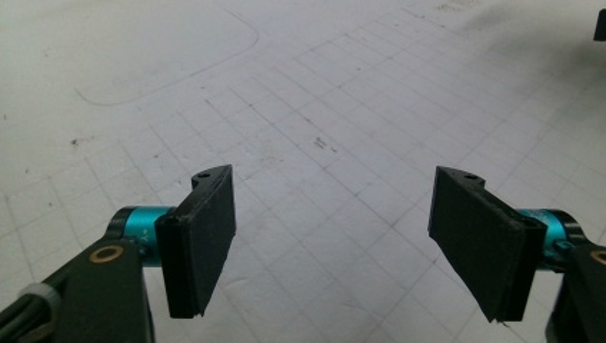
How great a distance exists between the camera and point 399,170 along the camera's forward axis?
17.6cm

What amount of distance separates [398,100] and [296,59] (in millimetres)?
85

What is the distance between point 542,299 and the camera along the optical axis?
0.134 metres

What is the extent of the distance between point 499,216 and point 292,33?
0.242 m

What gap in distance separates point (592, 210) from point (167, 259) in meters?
0.207

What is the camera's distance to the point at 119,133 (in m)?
0.188

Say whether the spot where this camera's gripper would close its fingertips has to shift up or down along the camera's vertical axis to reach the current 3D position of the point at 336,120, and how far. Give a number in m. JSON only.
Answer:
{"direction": "up", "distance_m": 0.040}

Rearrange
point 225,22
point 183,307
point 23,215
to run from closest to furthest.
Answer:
point 183,307, point 23,215, point 225,22

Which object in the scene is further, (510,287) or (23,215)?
(23,215)

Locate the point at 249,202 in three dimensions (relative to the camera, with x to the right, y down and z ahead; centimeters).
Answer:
(-2.8, 1.6, 16.0)

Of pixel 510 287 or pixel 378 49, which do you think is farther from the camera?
pixel 378 49

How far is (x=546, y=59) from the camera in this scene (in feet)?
0.837

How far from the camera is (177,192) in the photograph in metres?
0.163

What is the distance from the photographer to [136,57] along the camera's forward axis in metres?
0.238

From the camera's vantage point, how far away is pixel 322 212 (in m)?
0.158

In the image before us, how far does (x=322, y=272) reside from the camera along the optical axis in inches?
5.47

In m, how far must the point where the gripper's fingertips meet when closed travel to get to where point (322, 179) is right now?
0.057

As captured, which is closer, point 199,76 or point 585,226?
point 585,226

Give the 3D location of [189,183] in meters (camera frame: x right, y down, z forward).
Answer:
(-0.061, 0.006, 0.167)

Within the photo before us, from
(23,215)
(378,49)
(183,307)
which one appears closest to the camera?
(183,307)

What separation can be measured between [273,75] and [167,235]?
0.182 metres

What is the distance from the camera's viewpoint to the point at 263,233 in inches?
5.90

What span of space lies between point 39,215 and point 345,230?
151 mm

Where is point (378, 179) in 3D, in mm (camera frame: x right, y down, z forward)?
(41, 4, 172)

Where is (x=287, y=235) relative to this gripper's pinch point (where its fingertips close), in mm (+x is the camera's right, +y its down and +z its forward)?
(-17, 23, 36)

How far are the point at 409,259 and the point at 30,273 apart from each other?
0.554 feet

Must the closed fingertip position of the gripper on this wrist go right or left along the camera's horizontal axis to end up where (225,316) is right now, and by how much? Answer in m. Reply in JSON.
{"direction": "left", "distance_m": 0.041}
